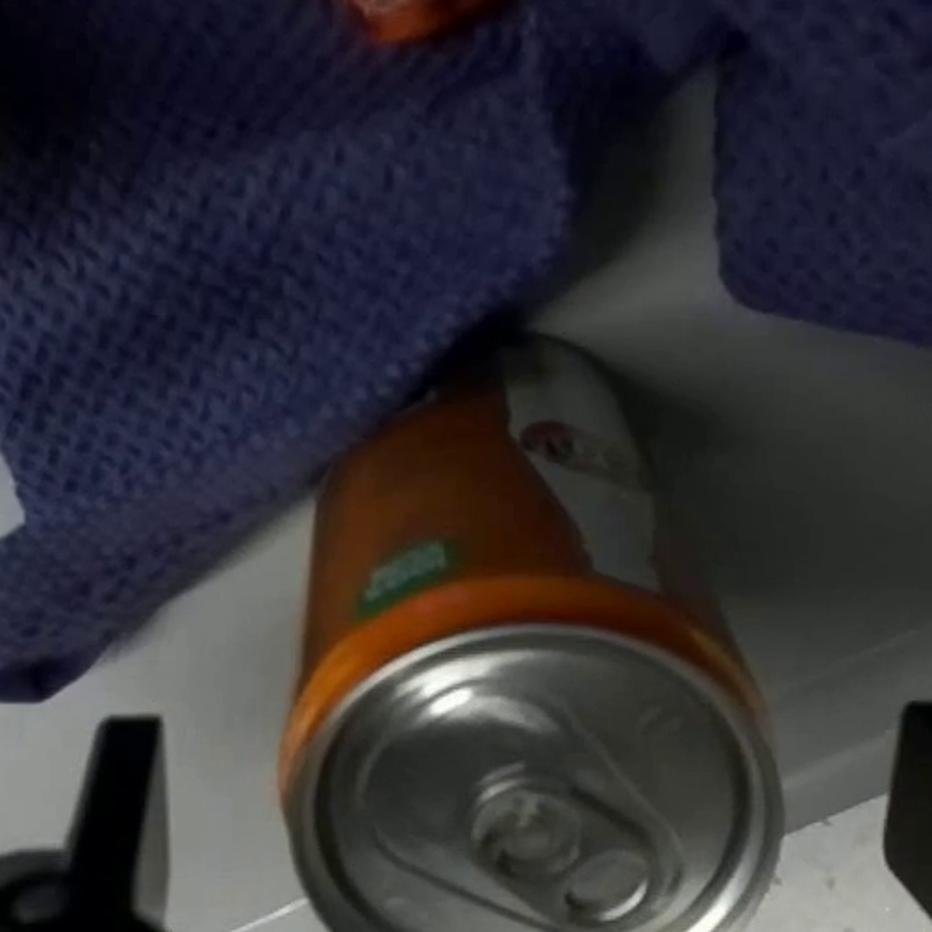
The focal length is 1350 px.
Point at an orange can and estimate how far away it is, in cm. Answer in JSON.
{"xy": [532, 699], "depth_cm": 14.5}
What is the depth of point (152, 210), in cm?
21.7
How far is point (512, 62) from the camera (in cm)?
19.7
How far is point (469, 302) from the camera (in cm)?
18.8
